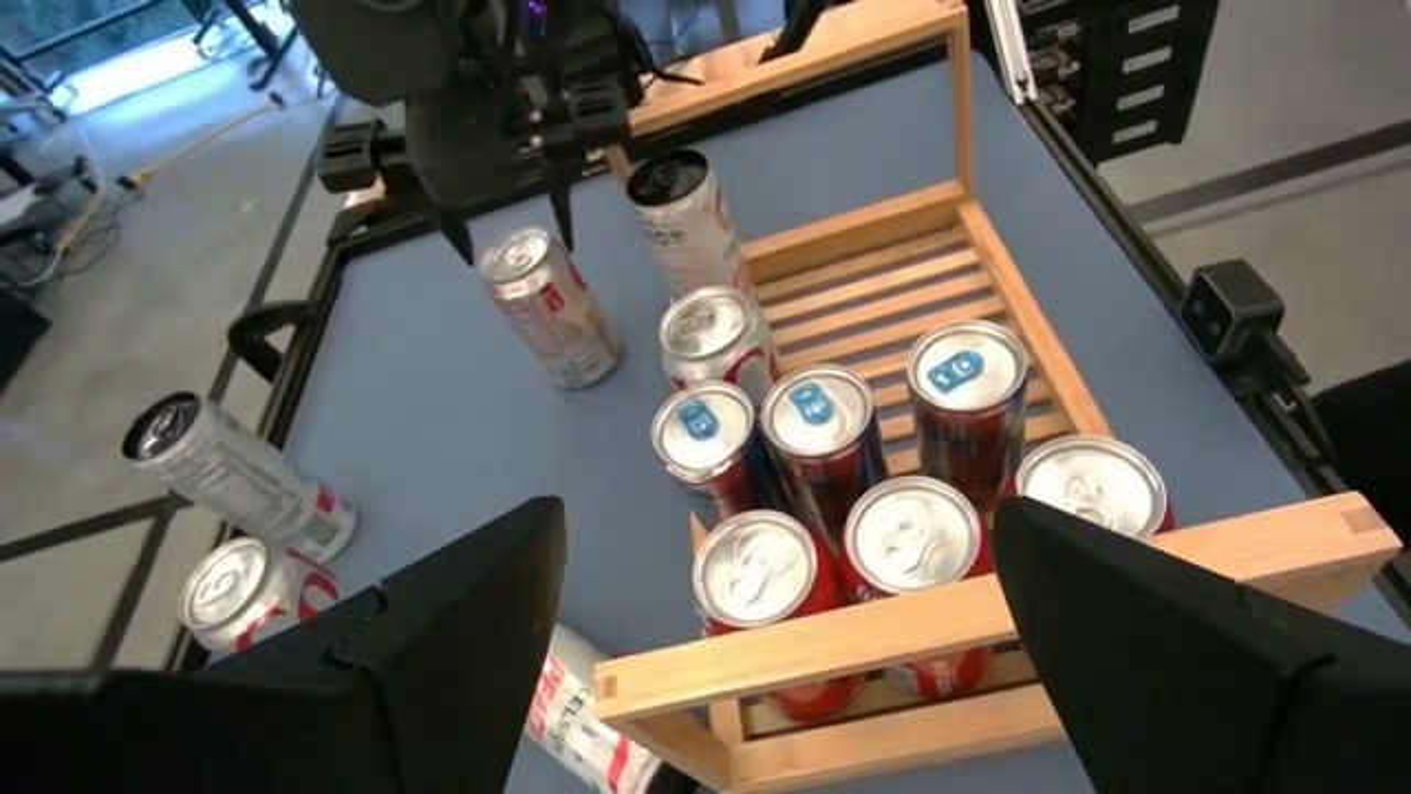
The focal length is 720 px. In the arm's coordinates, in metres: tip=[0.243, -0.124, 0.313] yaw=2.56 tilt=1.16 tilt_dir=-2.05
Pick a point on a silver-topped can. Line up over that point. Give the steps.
Silver-topped can: at (717, 342)
Going straight down, the gripper lands: below the image
Error right in the image ≈ -0.044 m
Error up in the image ≈ 0.238 m
Image right, in the arm's axes = (cos(yaw), sin(yaw)) = (cos(2.56), sin(2.56)) = (-0.836, 0.549)
Image up, in the arm's axes = (-sin(yaw), cos(yaw)) = (-0.549, -0.836)
Move = error right * image right + error up * image up = -0.044 * (-0.836, 0.549) + 0.238 * (-0.549, -0.836) = (-0.094, -0.223) m
Goal = tip + move = (0.243, -0.124) + (-0.094, -0.223) = (0.149, -0.347) m
Length of the move = sqrt((-0.094)^2 + (-0.223)^2) = 0.242 m
Lined up to begin with (within 0.02 m)? 0.242 >= 0.02, so no
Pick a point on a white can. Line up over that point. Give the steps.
White can: at (673, 186)
Going straight down, the gripper lands: below the image
Error right in the image ≈ -0.060 m
Error up in the image ≈ 0.343 m
Image right, in the arm's axes = (cos(yaw), sin(yaw)) = (cos(2.56), sin(2.56)) = (-0.836, 0.549)
Image up, in the arm's axes = (-sin(yaw), cos(yaw)) = (-0.549, -0.836)
Move = error right * image right + error up * image up = -0.060 * (-0.836, 0.549) + 0.343 * (-0.549, -0.836) = (-0.138, -0.320) m
Goal = tip + move = (0.243, -0.124) + (-0.138, -0.320) = (0.105, -0.444) m
Length of the move = sqrt((-0.138)^2 + (-0.320)^2) = 0.348 m
Lined up to begin with (within 0.02 m)? 0.348 >= 0.02, so no
